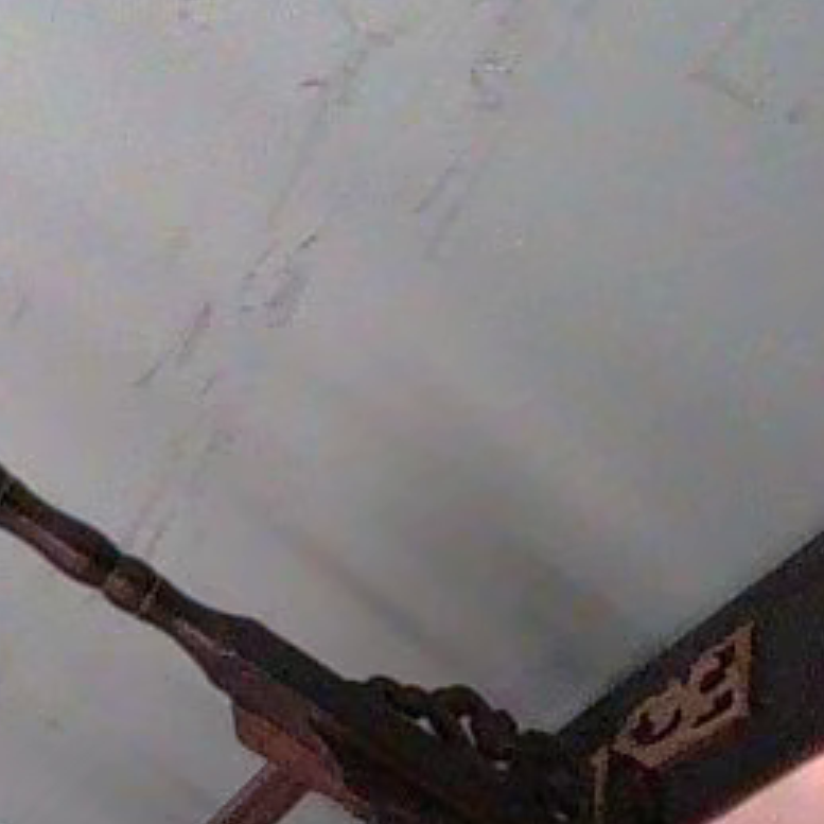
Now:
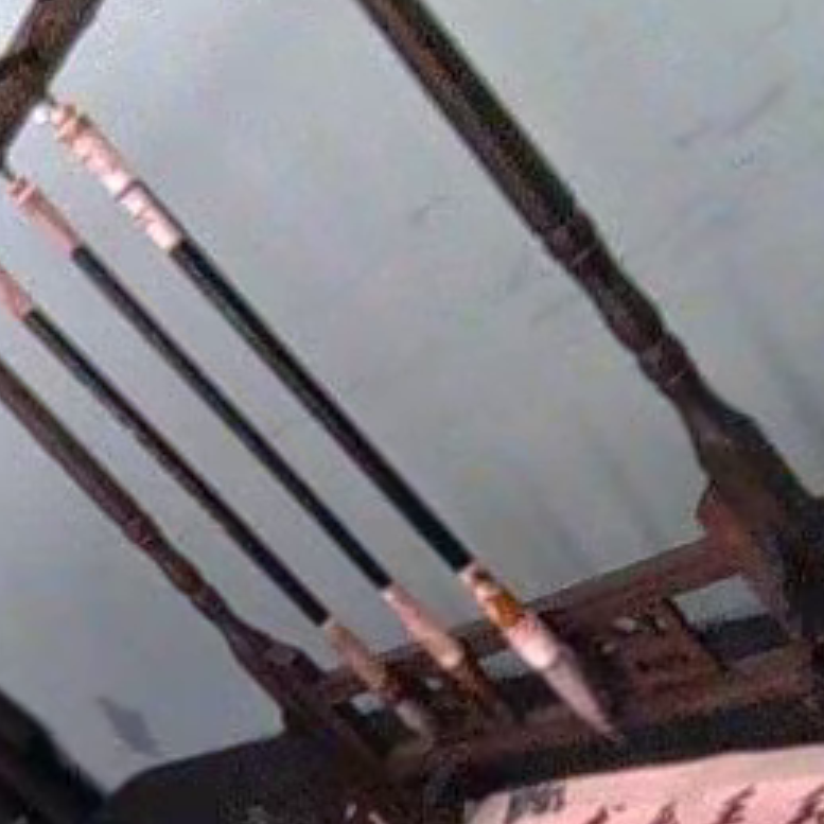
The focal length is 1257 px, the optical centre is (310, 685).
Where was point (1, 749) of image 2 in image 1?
out of view
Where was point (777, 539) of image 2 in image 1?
[324, 737]
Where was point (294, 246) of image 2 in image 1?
out of view
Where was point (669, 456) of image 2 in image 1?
hidden
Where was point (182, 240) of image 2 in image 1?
out of view
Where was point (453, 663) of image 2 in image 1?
out of view
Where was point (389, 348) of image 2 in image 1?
out of view
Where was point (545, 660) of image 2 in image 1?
out of view
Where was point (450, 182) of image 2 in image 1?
out of view
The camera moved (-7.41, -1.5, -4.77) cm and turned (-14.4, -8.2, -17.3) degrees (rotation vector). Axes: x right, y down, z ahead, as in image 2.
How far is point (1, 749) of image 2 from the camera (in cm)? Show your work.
Match in image 1: out of view, so can't triangulate
Depth ≈ 112.0 cm
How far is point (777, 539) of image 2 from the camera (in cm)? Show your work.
Match in image 1: (324, 737)
Lens distortion: small
Corrected for the turn = (324, 737) rotated by (14.4, 8.2, 17.3) degrees = (538, 450)
Shift in x = 538 − 777 = -239 px
Pixels from centre = 538 − 310 = 228 px
Depth = (focal length × move right − pixels from centre × move ahead) / shift = (1257 × (-7.41) − 228 × (-4.77)) / (-239) = (-9314.37 − (-1087.56)) / (-239) = -8226.81 / (-239) = 34.4 cm
